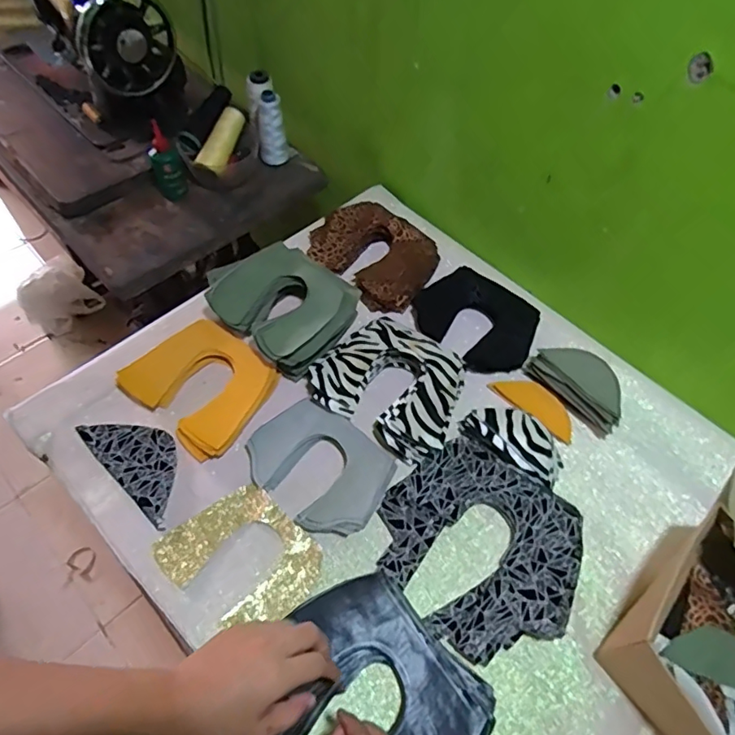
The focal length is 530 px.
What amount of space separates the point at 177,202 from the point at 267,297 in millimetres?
286

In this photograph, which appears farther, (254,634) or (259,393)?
(259,393)

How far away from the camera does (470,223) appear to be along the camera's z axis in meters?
0.805

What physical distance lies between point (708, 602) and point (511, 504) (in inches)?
7.93

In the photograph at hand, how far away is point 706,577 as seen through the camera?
52.6cm

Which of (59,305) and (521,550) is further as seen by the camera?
(59,305)

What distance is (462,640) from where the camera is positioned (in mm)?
498

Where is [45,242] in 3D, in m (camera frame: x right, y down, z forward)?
(-1.018, -0.394, 1.671)

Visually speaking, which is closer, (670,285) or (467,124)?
(670,285)

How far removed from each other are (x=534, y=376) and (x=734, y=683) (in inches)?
13.93

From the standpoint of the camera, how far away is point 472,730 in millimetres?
446

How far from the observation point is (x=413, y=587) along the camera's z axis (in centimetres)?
54.4

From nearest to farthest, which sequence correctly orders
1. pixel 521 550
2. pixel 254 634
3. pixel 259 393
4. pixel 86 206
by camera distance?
pixel 254 634 < pixel 521 550 < pixel 259 393 < pixel 86 206

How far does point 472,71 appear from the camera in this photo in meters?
0.629

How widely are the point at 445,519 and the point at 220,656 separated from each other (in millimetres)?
260

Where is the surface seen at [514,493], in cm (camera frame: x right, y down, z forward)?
(15.6, 13.4, 56.2)

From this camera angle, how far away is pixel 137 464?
1.913 ft

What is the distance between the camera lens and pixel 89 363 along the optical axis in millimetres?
647

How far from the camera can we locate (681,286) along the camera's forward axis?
1.854 feet

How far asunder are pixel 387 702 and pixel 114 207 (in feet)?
2.495

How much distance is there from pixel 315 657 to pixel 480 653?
0.176 metres

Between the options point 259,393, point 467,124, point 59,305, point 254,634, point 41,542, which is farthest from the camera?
point 59,305

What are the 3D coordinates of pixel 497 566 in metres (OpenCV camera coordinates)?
(0.134, 0.205, 0.545)
